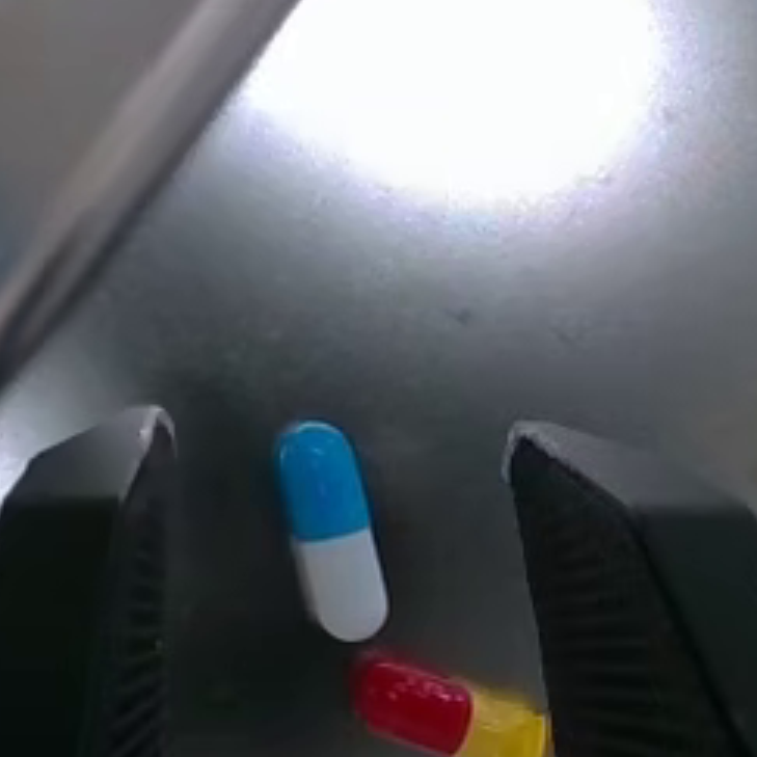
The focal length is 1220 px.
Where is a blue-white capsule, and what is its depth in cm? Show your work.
Position in the image: (322, 484)
Endpoints: (307, 422), (354, 641)
Span in pixels = √((354 - 307)² + (641 - 422)²) = 224 px
Physical span ≈ 2.3 cm
Depth = focal length · physical span / span in pixels = 1220 · 2.3 / 224 = 12.5 cm
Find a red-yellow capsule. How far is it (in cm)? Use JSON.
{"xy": [481, 730], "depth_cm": 11.9}
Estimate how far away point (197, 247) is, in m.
0.124
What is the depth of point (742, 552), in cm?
7.1
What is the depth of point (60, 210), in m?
0.121
